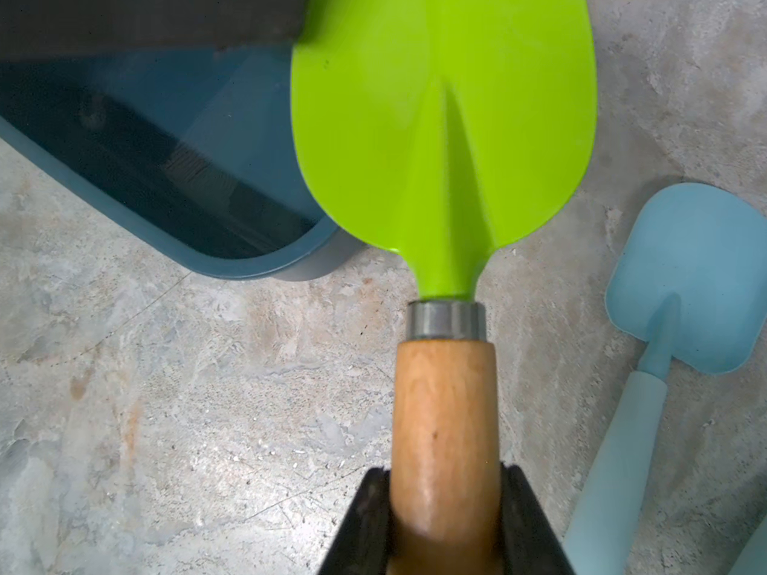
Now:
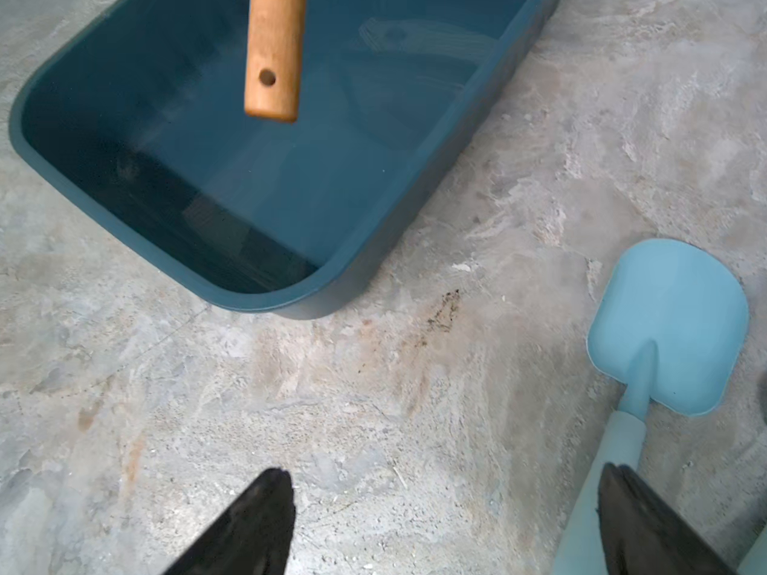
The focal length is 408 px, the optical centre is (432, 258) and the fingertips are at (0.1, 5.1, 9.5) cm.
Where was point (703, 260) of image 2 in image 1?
[734, 205]
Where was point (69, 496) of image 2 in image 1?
[69, 465]
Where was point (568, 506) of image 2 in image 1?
[583, 467]
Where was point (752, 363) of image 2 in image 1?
out of view
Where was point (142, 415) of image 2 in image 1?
[136, 382]
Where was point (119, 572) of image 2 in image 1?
[129, 538]
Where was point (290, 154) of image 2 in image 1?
[274, 97]
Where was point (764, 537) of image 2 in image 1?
out of view
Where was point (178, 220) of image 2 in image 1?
[157, 175]
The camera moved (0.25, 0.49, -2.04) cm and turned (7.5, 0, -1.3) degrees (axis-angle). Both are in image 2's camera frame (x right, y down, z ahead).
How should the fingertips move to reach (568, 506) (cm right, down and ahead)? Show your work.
In image 1: (583, 467)
Lens distortion: small
Corrected for the turn = (583, 467) rotated by (-7.5, 0, 1.3) degrees = (590, 544)
Parallax in y = 544 - 506 = 38 px
Pixels from centre = 544 - 258 = 286 px
Depth = (focal length * move down - pixels from centre * move ahead) / parallax = (408 * 0.49 - 286 * (-2.04)) / 38 = (199.92 - (-583.44)) / 38 = 783.36 / 38 = 20.6 cm
Right of the camera ≈ 6.8 cm
Down from the camera ≈ 11.7 cm
Offset = (right, down, depth) - fingertips = (6.8, 11.7, 20.6) - (0.1, 5.1, 9.5) = (6.7, 6.6, 11.1) cm
Between the fingers? no
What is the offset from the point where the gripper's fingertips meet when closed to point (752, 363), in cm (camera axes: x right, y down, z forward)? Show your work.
In image 1: out of view, so can't triangulate
Estimated depth ≈ 22.1 cm
Right of the camera ≈ 17.3 cm
Down from the camera ≈ 5.3 cm
Offset = (right, down, depth) - fingertips = (17.3, 5.3, 22.1) - (0.1, 5.1, 9.5) = (17.2, 0.2, 12.6) cm
Between the fingers? no
